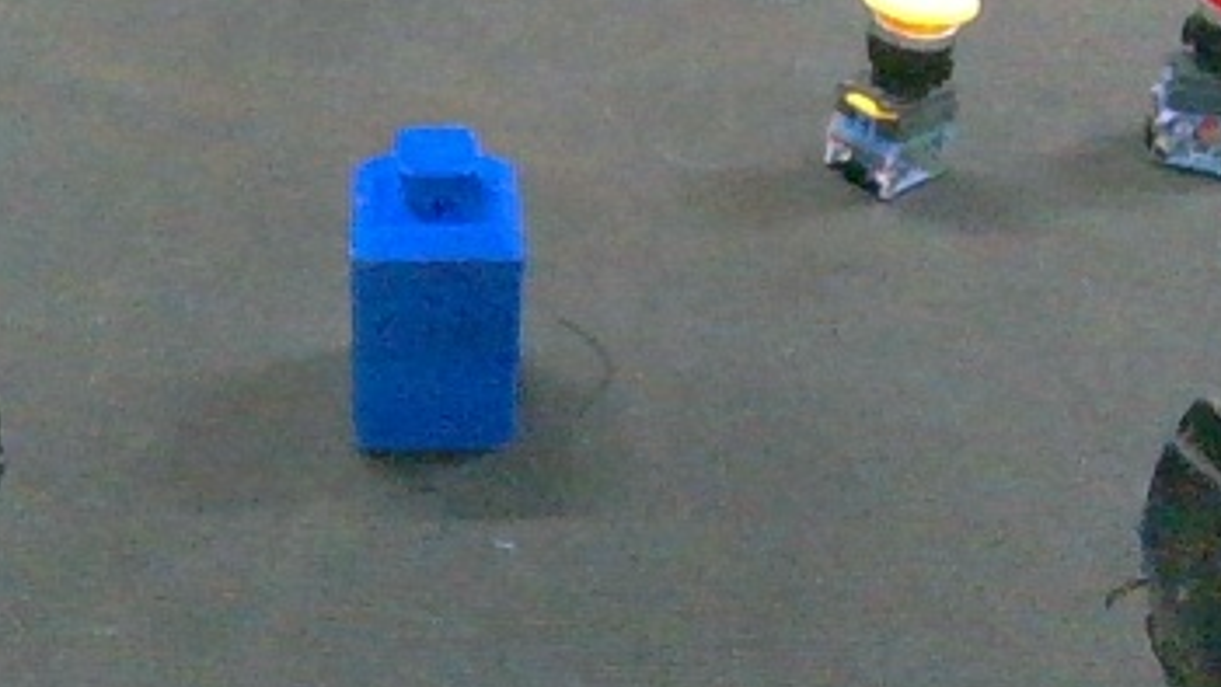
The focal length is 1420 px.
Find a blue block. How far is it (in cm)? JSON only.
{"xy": [437, 224], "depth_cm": 37.1}
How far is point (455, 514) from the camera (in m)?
0.380
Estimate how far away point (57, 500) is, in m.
0.381
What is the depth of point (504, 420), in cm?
39.5
